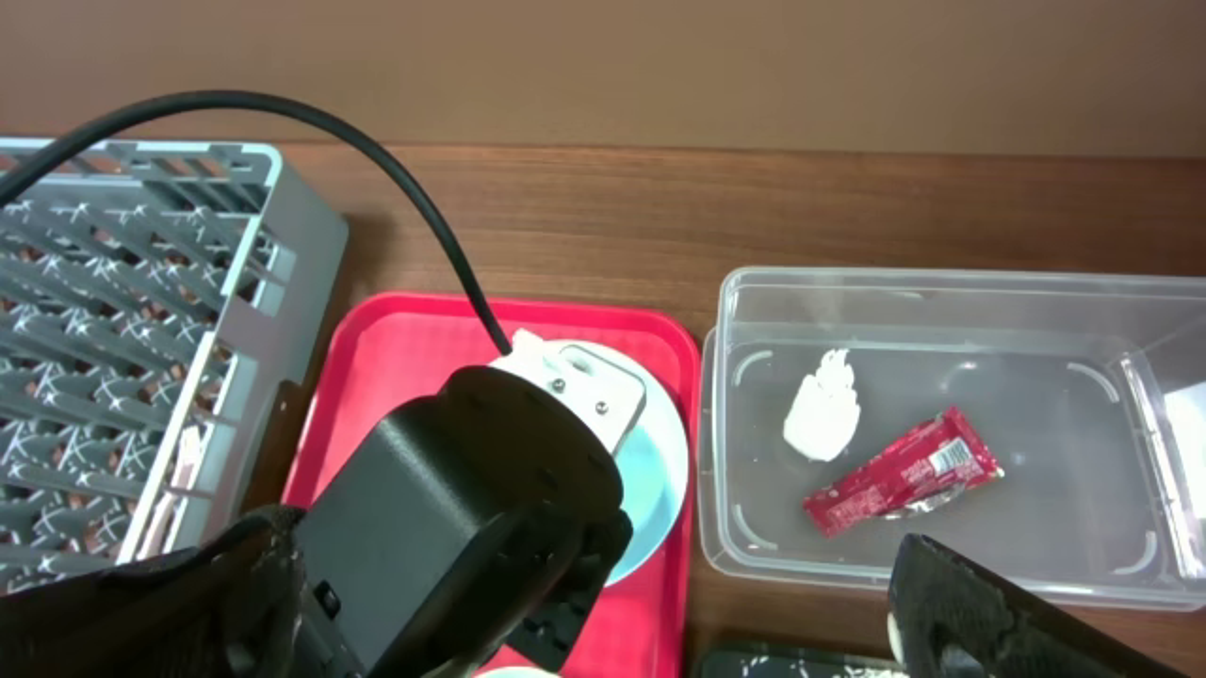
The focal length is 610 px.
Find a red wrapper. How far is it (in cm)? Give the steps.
Position in the image: (939, 458)
Edge pixels: (818, 525), (981, 438)
Size in pixels = sqrt((981 - 818)**2 + (525 - 438)**2) = 185 px
Real size ~ 13.3 cm
Depth = focal length * real size / size in pixels = 610 * 13.3 / 185 = 43.9 cm
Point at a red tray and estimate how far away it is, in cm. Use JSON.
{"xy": [407, 336], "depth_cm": 51.5}
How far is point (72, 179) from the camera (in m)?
0.545
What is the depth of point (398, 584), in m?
0.132
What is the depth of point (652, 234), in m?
0.535
